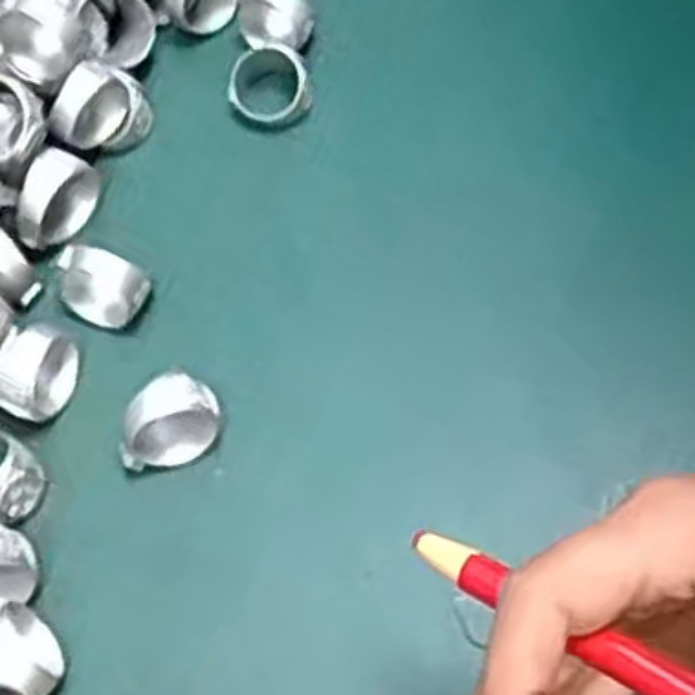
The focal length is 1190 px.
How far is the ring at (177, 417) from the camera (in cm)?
32.5
